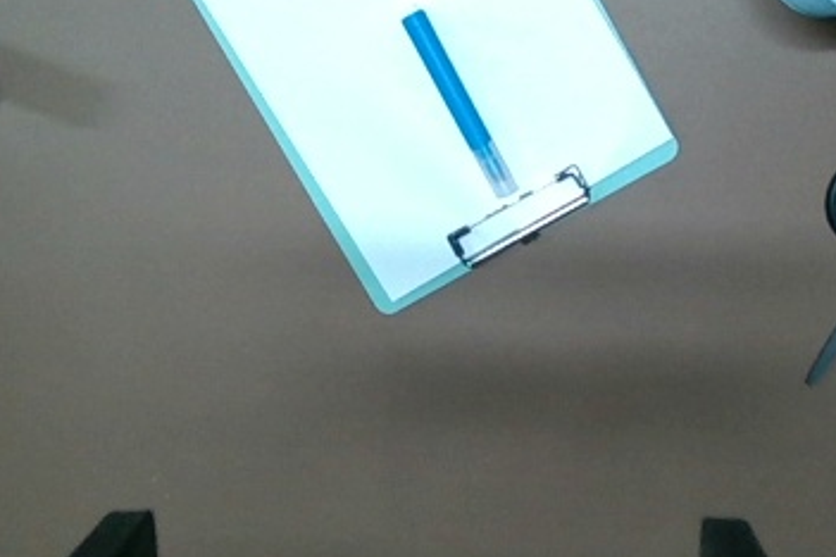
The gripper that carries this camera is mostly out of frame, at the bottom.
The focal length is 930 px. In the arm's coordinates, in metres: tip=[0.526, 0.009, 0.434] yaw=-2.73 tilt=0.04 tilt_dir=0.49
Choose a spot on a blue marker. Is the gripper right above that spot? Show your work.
Blue marker: pixel (422, 29)
Going straight down, the gripper lands at: (504, 218)
Offset right in the image: about -0.048 m
Offset up in the image: about 0.119 m
Image right, in the arm's axes = (cos(yaw), sin(yaw)) = (cos(-2.73), sin(-2.73)) = (-0.916, -0.400)
Image up, in the arm's axes = (-sin(yaw), cos(yaw)) = (0.400, -0.916)
Move = offset right * image right + offset up * image up = -0.048 * (-0.916, -0.400) + 0.119 * (0.400, -0.916) = (0.092, -0.090) m
Goal = tip + move = (0.526, 0.009) + (0.092, -0.090) = (0.618, -0.081) m
Distance to move = sqrt(0.092^2 + (-0.090)^2) = 0.129 m
Lined up (within 0.02 m)? 0.129 >= 0.02, so no
